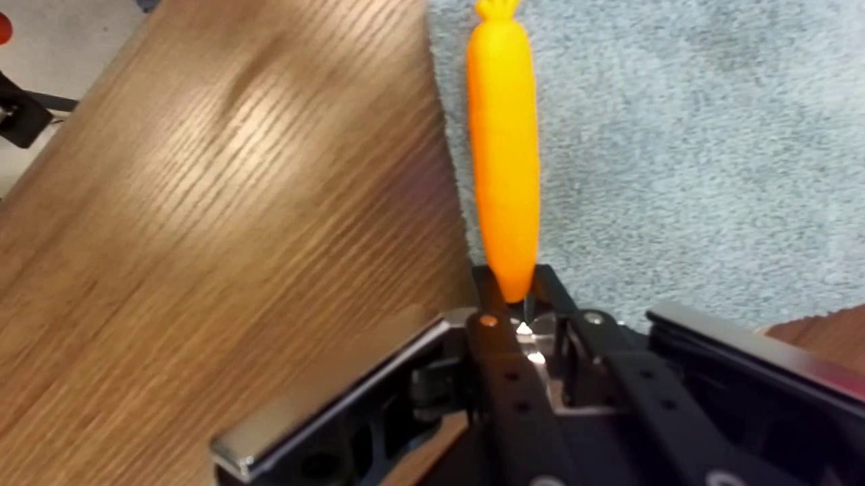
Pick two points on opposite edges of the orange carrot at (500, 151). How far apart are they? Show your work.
Real size ≈ 2.1 cm
Endpoints: (472, 152), (538, 150)
Size in pixels = √((538 − 472)² + (152 − 150)²) = 66 px
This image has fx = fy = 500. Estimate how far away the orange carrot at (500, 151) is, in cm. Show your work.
Depth = focal length × real size ÷ size in pixels = 500 × 2.1 ÷ 66 = 15.9 cm
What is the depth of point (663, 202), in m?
0.19
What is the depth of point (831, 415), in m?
0.09
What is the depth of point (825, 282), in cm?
20.0
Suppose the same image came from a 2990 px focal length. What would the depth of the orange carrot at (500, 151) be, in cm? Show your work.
Depth = focal length × real size ÷ size in pixels = 2990 × 2.1 ÷ 66 = 95.1 cm
